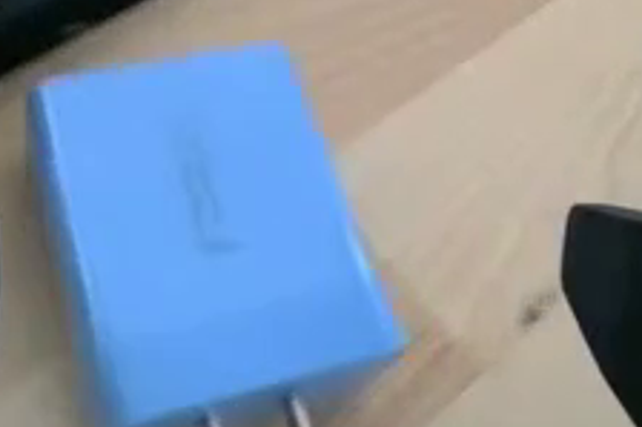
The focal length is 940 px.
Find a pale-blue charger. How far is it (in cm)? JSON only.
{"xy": [210, 233], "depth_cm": 13.9}
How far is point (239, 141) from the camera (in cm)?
14.8
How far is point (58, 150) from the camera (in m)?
0.143
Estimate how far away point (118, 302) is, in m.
0.132
